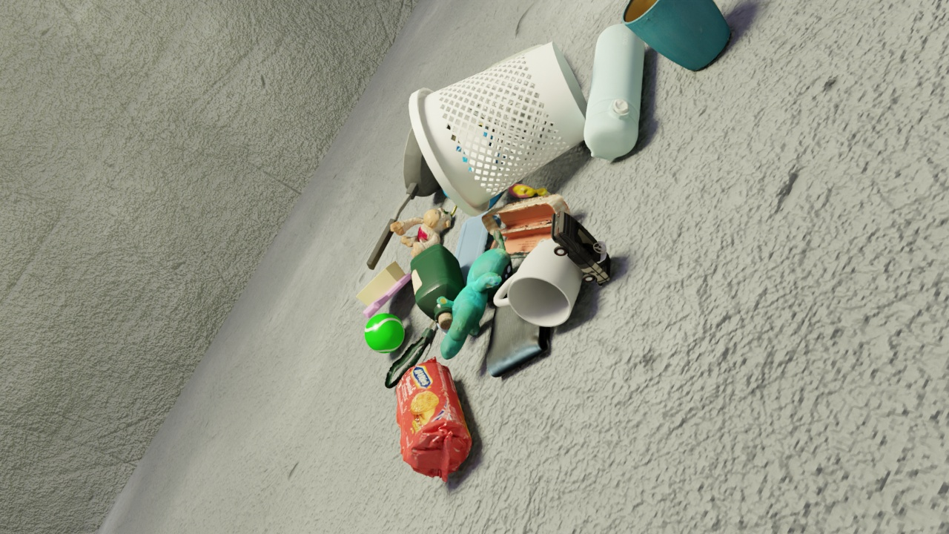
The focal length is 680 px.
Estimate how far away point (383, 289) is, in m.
1.11
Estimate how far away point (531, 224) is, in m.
0.88
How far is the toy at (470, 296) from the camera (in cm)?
87.4
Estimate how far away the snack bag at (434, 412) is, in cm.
82.0
